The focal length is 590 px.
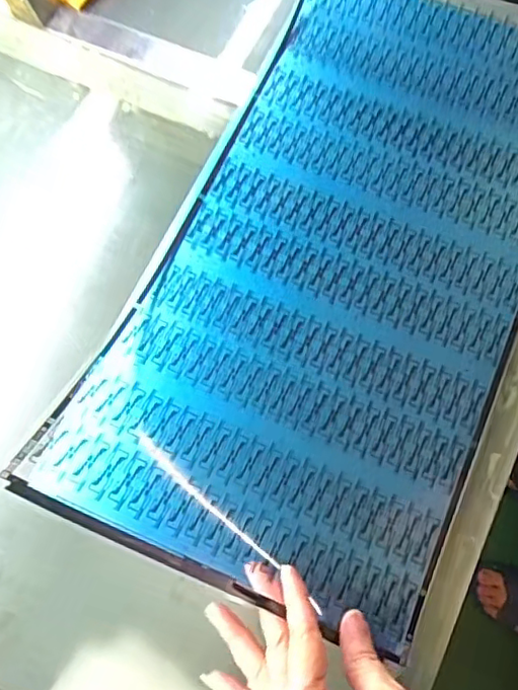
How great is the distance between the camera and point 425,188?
445mm

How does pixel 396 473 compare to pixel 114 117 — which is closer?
pixel 396 473

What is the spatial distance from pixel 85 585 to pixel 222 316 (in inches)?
8.01

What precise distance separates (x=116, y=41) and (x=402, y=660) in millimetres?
528

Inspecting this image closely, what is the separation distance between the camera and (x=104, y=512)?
0.355 metres

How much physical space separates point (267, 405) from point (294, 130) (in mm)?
228

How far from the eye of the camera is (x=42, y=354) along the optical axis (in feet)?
1.479

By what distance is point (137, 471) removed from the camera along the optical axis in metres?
0.375

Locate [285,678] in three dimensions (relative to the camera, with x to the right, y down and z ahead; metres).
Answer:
(0.015, 0.176, 0.309)

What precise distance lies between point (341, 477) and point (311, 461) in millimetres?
22

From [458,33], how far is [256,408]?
1.126 feet

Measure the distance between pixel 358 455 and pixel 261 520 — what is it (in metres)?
0.076

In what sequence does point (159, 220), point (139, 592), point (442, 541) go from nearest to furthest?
1. point (442, 541)
2. point (139, 592)
3. point (159, 220)

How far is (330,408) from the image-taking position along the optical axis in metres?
0.403

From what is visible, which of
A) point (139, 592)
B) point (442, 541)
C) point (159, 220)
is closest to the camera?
point (442, 541)

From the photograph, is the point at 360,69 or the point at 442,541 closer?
the point at 442,541

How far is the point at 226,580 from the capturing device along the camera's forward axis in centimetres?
34.6

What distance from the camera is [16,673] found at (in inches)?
15.26

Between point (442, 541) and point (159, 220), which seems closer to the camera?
point (442, 541)

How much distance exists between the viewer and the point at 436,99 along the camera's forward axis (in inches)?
18.21

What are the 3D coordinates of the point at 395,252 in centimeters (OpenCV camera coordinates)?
(10.4, -6.9, 43.1)

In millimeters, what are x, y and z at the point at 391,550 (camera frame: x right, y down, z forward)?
(87, 133, 369)

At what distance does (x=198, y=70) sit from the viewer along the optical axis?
51.2cm
